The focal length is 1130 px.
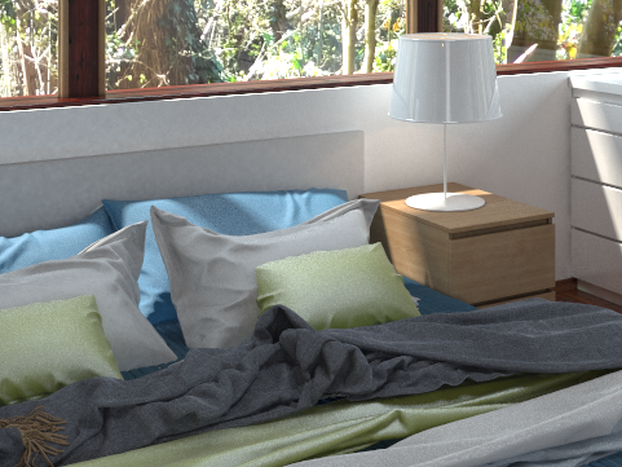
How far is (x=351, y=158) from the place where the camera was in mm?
4149

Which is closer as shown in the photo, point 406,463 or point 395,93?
point 406,463

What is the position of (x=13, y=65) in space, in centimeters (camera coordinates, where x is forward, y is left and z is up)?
(370, 96, 54)

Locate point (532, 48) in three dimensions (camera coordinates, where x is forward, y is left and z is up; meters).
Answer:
(4.66, -0.92, 0.75)

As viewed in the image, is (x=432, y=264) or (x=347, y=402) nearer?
(x=347, y=402)

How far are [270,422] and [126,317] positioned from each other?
721 mm

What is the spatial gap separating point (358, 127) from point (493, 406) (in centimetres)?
166

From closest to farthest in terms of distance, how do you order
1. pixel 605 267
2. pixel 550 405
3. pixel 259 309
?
pixel 550 405 → pixel 259 309 → pixel 605 267

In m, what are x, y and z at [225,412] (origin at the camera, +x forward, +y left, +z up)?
(2.63, 0.18, -0.37)

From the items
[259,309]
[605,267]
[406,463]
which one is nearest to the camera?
[406,463]

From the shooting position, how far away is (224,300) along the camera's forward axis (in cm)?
333

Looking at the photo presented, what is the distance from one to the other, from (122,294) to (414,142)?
1.47 m

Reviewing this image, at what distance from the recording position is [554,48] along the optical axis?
15.4 feet

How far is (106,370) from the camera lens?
2983 mm

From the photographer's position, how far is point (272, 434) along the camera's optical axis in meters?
2.60

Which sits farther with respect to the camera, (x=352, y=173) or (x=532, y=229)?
(x=352, y=173)

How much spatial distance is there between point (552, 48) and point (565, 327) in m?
2.00

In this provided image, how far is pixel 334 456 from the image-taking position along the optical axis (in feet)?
8.13

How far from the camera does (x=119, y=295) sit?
3241 millimetres

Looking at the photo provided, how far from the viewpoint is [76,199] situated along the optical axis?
372 centimetres

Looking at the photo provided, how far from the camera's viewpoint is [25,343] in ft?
9.60

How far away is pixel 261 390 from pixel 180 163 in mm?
1305

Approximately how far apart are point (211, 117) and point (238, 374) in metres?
1.38
